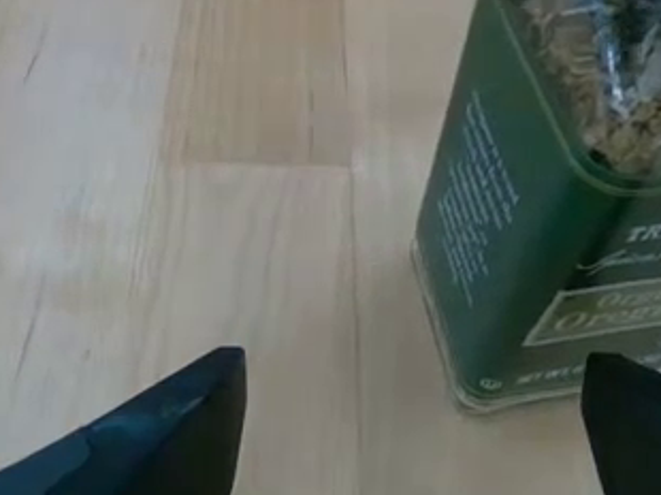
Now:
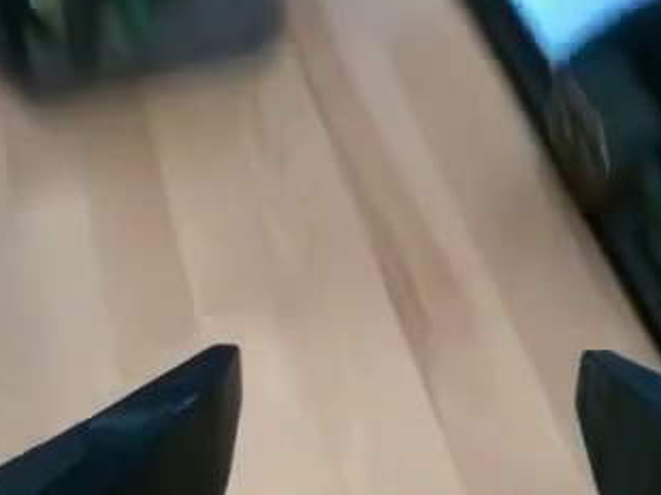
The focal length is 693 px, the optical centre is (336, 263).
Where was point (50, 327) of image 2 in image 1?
[62, 27]
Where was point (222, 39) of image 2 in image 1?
out of view
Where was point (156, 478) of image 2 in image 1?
on the gripper
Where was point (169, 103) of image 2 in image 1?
out of view
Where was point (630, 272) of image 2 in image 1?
out of view
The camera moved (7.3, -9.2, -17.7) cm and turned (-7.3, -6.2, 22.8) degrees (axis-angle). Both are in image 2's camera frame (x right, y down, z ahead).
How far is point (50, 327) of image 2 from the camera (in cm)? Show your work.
In image 1: (62, 27)
Lens distortion: small
Corrected for the turn = (62, 27) rotated by (7.3, 6.2, -22.8) degrees = (48, 51)
Disparity in y = 51 - 327 = -276 px
Pixels from centre = 51 - 263 = -212 px
Depth = (focal length · move down - pixels from centre · move ahead) / disparity = (693 · (-9.2) - (-212) · (-17.7)) / (-276) = (-6375.6 - 3752.4) / (-276) = -10128 / (-276) = 36.7 cm
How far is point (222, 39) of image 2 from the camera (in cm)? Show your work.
In image 1: out of view, so can't triangulate
Estimated depth ≈ 41.6 cm
